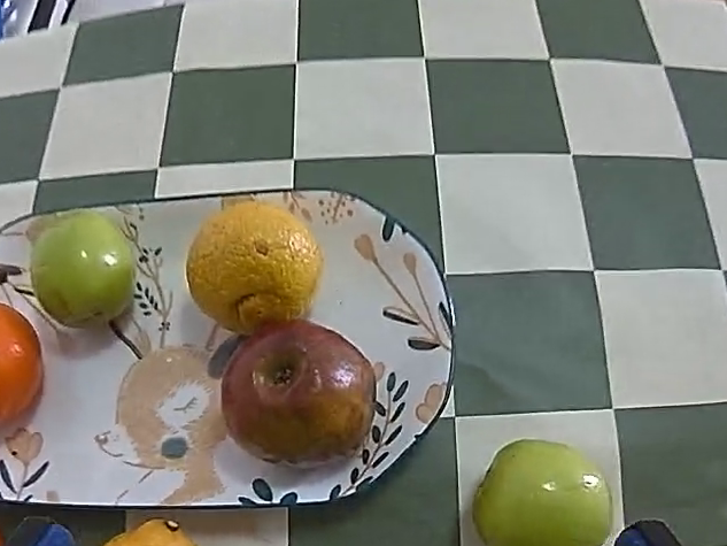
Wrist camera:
Measuring horizontal pixel position from the image's left edge, is the yellow citrus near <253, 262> farther from that edge than the green apple near <540, 501>?
Answer:
No
Asked which side of the red apple near <298, 392> the green apple near <540, 501> is on, which answer would be a lie, right or left?
Answer:
Left
Would pulling the yellow citrus to the right bring it closer to the centre of the photo?
Answer:
Yes
